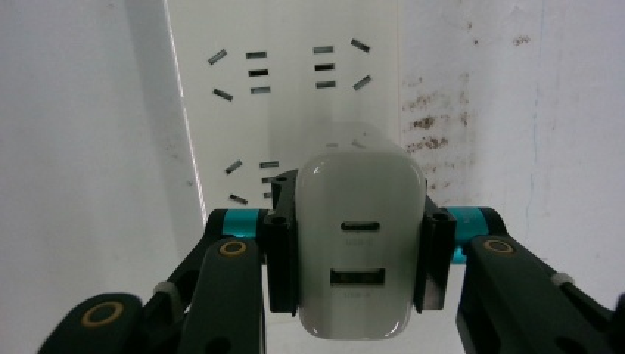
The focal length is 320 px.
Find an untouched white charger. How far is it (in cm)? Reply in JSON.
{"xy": [361, 180], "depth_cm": 7.5}
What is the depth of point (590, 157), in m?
0.17
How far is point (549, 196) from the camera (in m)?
0.18
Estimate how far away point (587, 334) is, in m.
0.05
